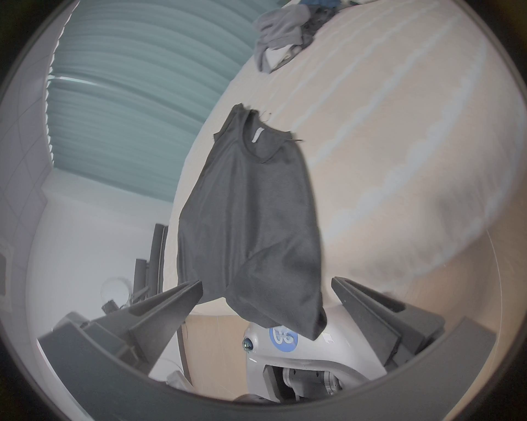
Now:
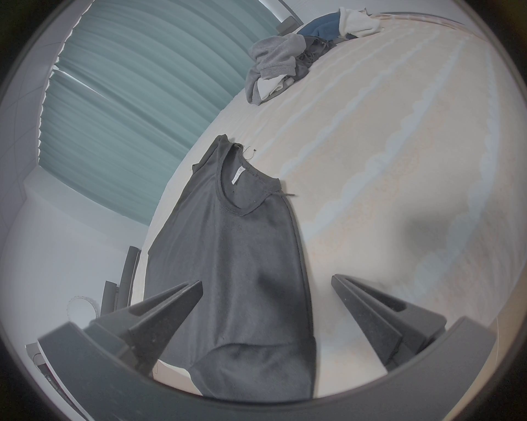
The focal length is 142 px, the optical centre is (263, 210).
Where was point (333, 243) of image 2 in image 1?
[329, 167]
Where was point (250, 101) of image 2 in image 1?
[261, 70]
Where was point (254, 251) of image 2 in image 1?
[274, 184]
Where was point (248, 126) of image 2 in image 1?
[262, 94]
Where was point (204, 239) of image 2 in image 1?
[233, 188]
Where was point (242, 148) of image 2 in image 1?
[258, 113]
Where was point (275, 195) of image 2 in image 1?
[288, 141]
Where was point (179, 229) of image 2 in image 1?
[208, 189]
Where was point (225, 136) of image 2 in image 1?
[241, 104]
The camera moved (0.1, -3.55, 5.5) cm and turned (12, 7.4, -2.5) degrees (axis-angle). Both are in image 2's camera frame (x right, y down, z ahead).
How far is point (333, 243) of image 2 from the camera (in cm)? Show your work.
Same point in image 1: (329, 167)
Lens distortion: too large to triangulate
Depth by eye ~ 9.4 cm
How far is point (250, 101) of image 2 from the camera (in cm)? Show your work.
Same point in image 1: (261, 70)
Lens distortion: too large to triangulate
Depth by eye ~ 39.8 cm
